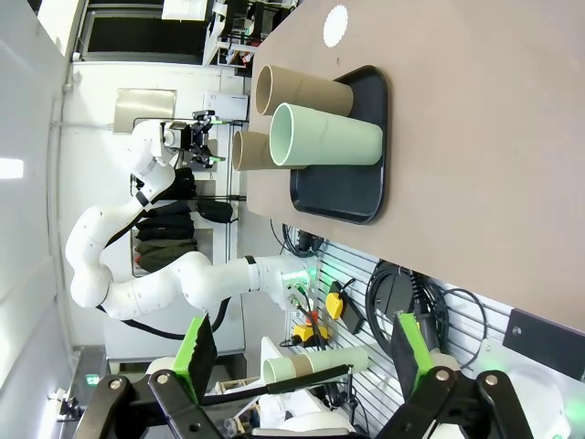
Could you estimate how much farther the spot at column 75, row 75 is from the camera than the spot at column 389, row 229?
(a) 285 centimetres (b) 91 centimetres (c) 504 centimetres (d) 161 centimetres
a
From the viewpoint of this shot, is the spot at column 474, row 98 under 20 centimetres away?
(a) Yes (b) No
b
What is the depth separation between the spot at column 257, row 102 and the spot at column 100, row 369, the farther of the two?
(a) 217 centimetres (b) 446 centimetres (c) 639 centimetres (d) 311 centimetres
d
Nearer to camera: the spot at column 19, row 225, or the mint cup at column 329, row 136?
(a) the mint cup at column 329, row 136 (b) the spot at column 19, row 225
a
